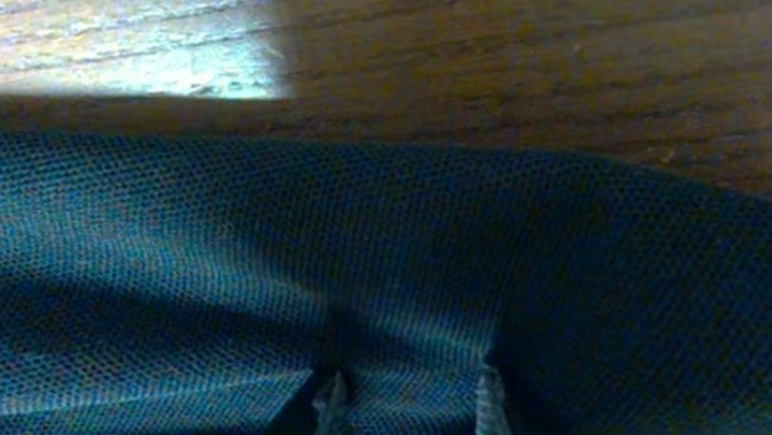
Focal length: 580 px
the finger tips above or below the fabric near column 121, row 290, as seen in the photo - Below
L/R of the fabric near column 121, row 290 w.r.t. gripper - Left
